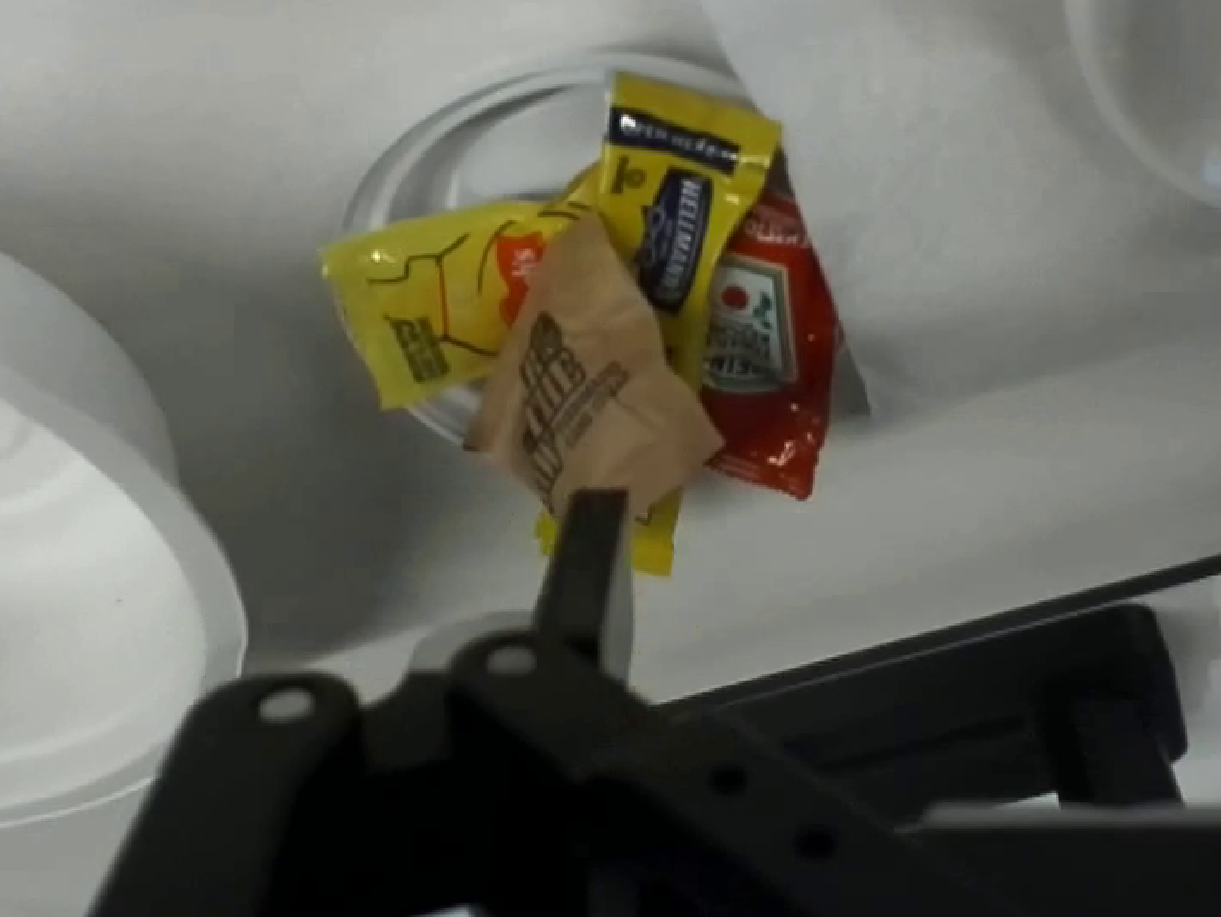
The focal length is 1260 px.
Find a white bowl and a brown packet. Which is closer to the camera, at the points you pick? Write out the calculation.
White bowl: pixel (26, 568), depth ≈ 28.1 cm
Brown packet: pixel (592, 369), depth ≈ 21.8 cm
Depths: 21.8 < 28.1
Closer to the camera: brown packet
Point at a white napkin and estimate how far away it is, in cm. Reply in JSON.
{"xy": [901, 0], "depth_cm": 20.6}
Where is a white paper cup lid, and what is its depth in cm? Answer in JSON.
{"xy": [515, 147], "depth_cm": 22.2}
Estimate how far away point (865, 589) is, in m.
0.319
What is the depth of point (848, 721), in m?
0.331
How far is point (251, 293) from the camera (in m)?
0.242
